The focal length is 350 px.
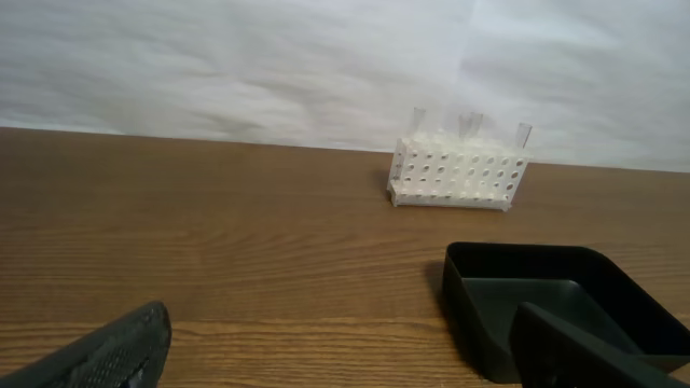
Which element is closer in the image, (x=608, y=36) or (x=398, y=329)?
(x=398, y=329)

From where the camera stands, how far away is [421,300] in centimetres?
34.4

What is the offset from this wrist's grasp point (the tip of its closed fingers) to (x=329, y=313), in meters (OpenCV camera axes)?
(-0.009, 0.071, 0.220)

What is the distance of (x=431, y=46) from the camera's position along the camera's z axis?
56.5cm

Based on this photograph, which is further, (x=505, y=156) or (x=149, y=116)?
(x=149, y=116)

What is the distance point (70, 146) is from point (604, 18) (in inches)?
34.42

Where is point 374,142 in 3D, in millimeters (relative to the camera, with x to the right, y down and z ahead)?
(67, -97, 647)

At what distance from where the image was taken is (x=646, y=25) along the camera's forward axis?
57.9cm

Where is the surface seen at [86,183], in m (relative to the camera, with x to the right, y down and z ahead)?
(-0.328, -0.015, 0.450)

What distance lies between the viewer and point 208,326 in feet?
0.952

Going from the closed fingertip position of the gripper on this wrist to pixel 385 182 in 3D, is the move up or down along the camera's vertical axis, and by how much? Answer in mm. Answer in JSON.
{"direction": "up", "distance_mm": 55}

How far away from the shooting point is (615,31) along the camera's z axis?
1.904 ft

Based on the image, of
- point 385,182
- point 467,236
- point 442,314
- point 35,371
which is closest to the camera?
point 35,371

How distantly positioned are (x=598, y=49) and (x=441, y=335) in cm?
58.9

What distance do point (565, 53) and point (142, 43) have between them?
2.254 ft

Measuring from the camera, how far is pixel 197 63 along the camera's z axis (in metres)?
0.544

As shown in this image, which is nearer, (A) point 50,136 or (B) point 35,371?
(B) point 35,371

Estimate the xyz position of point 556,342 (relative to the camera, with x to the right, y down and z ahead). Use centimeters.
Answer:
(4.8, 3.2, 7.6)

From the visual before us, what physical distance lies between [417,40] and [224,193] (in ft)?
1.256

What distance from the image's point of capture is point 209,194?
46.2cm

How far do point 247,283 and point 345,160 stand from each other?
32.0 centimetres

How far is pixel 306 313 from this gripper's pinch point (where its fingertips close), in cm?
23.0

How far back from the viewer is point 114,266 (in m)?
0.333

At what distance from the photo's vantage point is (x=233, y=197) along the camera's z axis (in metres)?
0.463

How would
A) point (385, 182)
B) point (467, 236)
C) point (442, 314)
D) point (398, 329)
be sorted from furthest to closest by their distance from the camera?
point (385, 182) → point (467, 236) → point (442, 314) → point (398, 329)

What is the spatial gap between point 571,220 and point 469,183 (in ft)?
0.593

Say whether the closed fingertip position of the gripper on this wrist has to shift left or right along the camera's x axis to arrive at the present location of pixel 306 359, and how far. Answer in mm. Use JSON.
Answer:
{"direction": "left", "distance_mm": 25}
